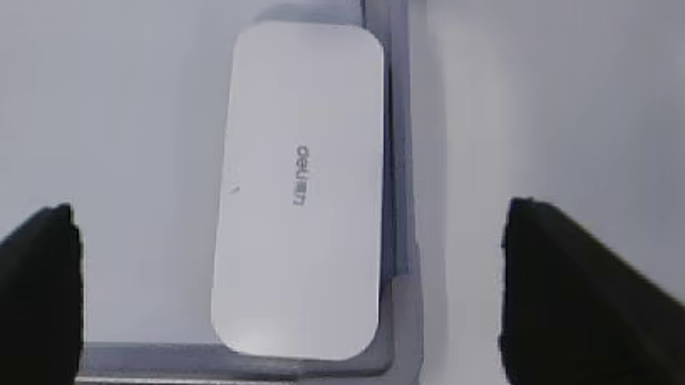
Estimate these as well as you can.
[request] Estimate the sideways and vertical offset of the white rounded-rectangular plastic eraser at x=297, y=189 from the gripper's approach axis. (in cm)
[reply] right 0.6, down 9.2
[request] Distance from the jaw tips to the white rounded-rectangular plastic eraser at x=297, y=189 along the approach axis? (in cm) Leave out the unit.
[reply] 16.5
